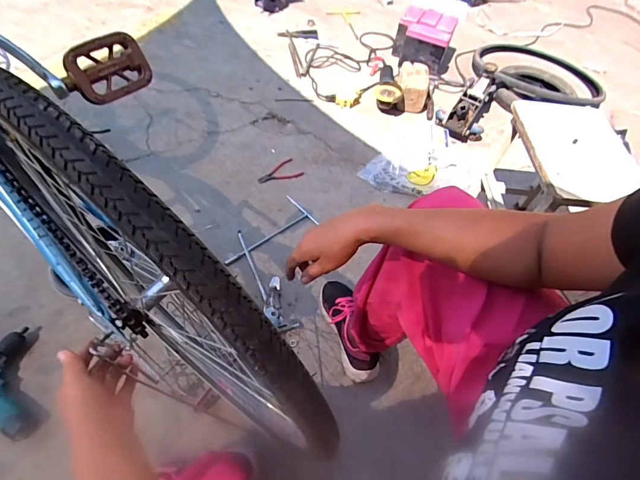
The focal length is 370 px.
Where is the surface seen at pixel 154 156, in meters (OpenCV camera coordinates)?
(-0.543, -0.273, 1.204)

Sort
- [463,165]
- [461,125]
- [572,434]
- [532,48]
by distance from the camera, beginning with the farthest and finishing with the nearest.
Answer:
[532,48] > [461,125] > [463,165] > [572,434]

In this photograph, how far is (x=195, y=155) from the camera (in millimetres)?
1238

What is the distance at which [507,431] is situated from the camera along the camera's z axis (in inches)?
9.23

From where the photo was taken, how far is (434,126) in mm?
1327

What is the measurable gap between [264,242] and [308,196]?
22.4cm

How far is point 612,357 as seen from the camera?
228 mm

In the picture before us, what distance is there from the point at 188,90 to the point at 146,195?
139.1 centimetres

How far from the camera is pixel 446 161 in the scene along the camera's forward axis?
1151 mm

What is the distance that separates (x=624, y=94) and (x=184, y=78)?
6.249 feet

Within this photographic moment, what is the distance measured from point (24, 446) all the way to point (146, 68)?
29.73 inches

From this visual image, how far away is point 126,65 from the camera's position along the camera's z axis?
1.556 ft

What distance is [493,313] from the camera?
0.451 metres

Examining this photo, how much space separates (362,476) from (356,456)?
0.035 m

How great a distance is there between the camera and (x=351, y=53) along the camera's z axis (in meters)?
1.627

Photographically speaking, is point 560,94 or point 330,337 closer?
point 330,337

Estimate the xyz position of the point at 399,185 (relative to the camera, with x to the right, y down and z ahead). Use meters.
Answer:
(0.248, -0.171, 1.163)

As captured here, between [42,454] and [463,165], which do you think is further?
[463,165]

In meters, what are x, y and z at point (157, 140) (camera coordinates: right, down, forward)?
(-0.549, -0.336, 1.241)

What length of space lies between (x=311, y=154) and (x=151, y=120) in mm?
586

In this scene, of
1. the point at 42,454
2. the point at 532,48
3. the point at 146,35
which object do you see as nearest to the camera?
the point at 42,454

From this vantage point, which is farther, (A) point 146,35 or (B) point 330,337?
(A) point 146,35

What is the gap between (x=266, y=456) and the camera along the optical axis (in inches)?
28.42
